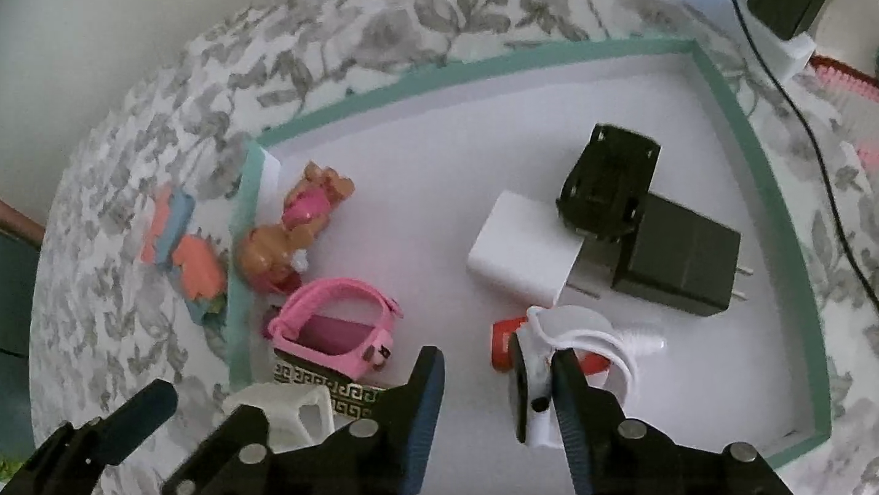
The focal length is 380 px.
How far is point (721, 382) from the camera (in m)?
0.15
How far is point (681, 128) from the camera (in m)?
0.19
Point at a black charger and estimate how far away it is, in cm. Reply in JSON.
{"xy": [678, 255], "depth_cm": 14.5}
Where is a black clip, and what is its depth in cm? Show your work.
Position in the image: (609, 181)
Endpoints: (571, 169), (646, 198)
Span in pixels = sqrt((646 - 571)**2 + (198 - 169)**2) = 80 px
Physical span ~ 3.4 cm
Distance from the camera = focal length * physical span / span in pixels = 380 * 3.4 / 80 = 16.1 cm
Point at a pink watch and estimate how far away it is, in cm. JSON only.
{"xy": [339, 323], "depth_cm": 18.1}
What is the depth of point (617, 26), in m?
0.23
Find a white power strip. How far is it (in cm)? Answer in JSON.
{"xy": [716, 7], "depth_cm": 20.4}
